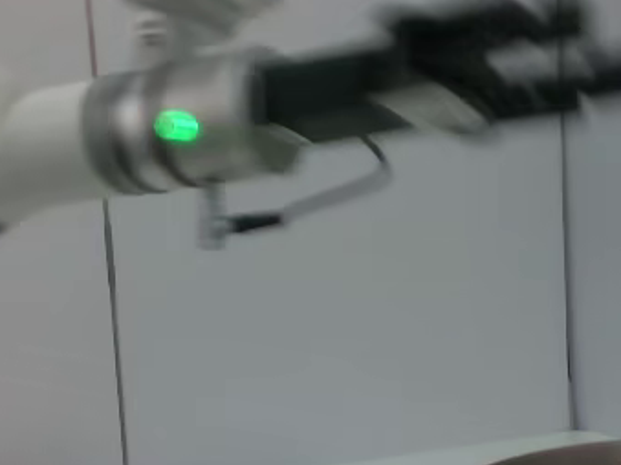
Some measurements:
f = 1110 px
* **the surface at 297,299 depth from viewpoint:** 910 mm
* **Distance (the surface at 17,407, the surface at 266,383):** 195 mm
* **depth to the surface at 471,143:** 957 mm
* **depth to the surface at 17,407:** 841 mm
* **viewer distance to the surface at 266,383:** 904 mm
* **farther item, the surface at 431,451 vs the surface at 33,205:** the surface at 431,451
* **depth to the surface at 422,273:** 945 mm
